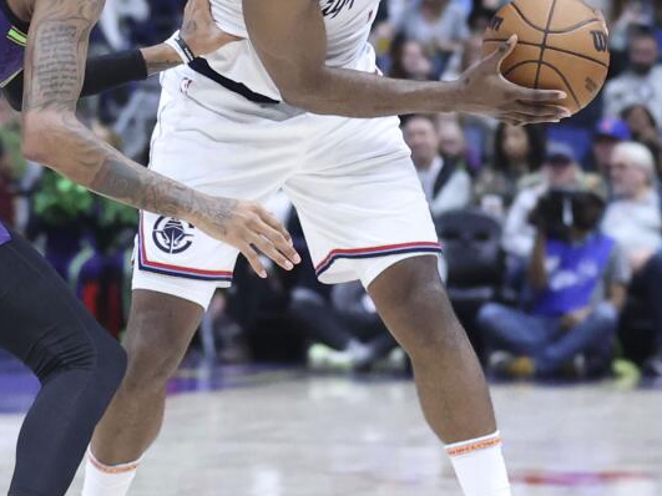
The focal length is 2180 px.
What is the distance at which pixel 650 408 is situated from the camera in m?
11.0

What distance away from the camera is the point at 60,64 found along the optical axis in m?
4.44

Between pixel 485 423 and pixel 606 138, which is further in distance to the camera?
pixel 606 138

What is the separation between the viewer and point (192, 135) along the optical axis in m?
5.48

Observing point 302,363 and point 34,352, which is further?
point 302,363

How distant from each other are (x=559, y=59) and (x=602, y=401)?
6.44m

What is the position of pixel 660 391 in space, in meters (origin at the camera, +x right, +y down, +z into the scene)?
(1.79, 0.78, 12.01)

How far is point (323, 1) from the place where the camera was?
5156mm

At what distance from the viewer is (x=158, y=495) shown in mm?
7243

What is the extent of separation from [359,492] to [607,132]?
640 cm

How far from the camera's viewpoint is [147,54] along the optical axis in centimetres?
530

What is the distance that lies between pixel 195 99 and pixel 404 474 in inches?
111

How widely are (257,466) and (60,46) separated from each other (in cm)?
387

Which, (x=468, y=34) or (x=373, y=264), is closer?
(x=373, y=264)

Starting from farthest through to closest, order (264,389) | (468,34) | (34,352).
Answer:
1. (468,34)
2. (264,389)
3. (34,352)

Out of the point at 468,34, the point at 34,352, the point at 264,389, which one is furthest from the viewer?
the point at 468,34

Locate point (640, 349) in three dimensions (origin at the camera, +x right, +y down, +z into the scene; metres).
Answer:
(1.87, 0.61, 13.37)

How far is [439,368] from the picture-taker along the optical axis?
5.28 metres

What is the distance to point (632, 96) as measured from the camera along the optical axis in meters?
14.4

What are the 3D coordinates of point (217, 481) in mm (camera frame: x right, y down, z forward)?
(-397, 818, 7636)

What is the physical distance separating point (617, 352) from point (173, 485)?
613cm

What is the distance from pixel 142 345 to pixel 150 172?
3.22 ft

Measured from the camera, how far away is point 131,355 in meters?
5.44
